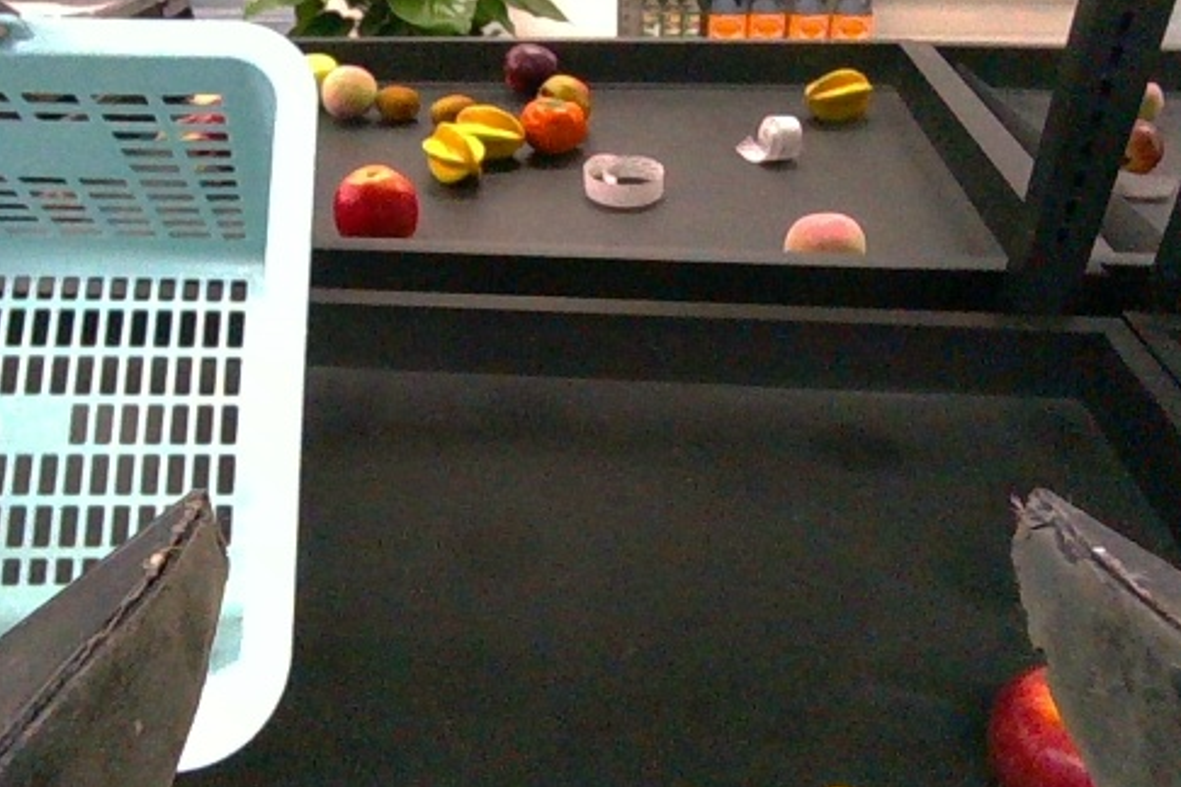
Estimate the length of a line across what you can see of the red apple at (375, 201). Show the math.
True span ≈ 9.0 cm
Edge pixels: (334, 201), (419, 201)
Span in pixels = 419 - 334 = 85 px
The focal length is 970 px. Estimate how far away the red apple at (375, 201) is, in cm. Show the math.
Depth = focal length * true span / span in pixels = 970 * 9.0 / 85 = 102.7 cm
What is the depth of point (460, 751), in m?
0.545
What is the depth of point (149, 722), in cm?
8.3
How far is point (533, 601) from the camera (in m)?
0.635
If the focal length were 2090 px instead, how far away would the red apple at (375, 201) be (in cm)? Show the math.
Depth = focal length * true span / span in pixels = 2090 * 9.0 / 85 = 221.3 cm
